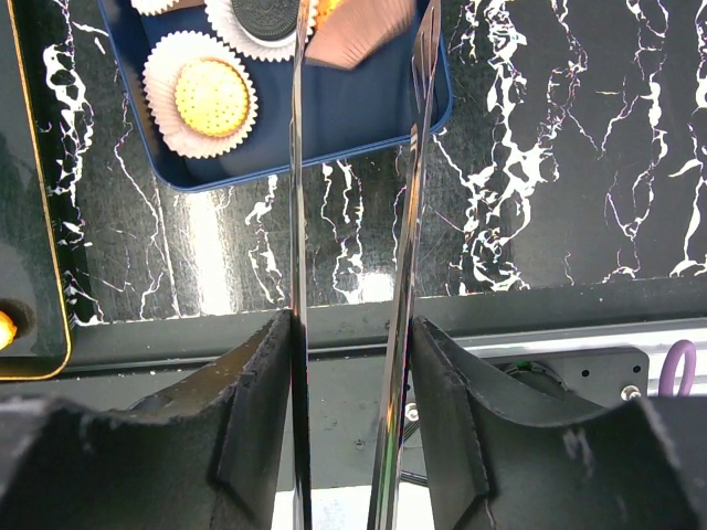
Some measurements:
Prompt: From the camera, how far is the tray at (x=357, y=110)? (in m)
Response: Roughly 0.30 m

